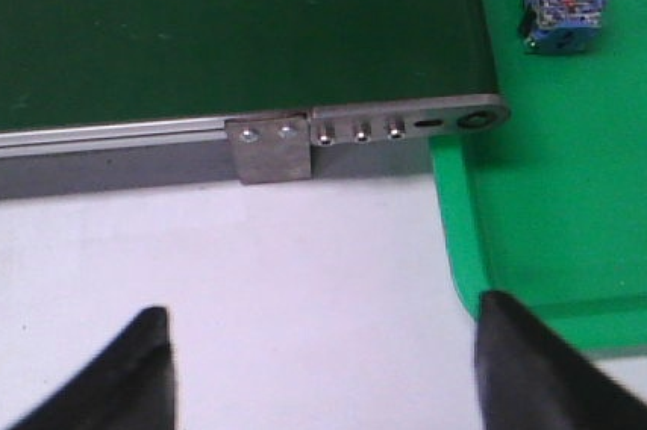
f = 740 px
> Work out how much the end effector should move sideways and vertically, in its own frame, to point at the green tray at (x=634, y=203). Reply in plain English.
Move 142 mm right and 74 mm down.
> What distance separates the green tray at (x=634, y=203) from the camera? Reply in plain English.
It's 348 mm away.
